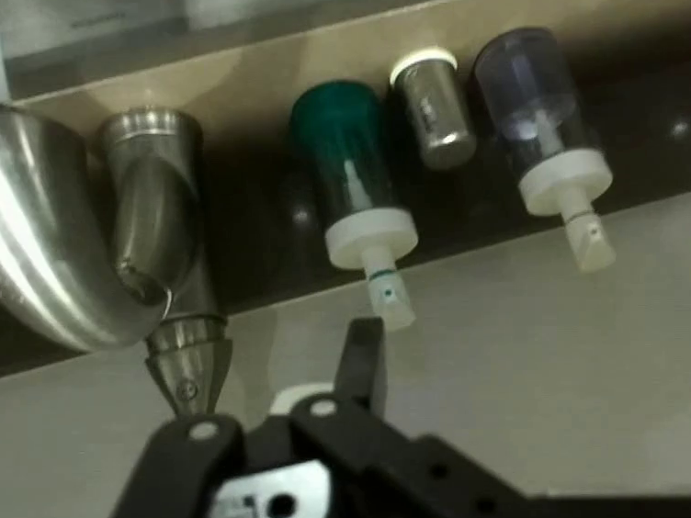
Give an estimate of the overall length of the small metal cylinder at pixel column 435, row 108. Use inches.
~3.3 inches
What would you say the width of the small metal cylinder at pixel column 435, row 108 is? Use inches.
~1.5 inches
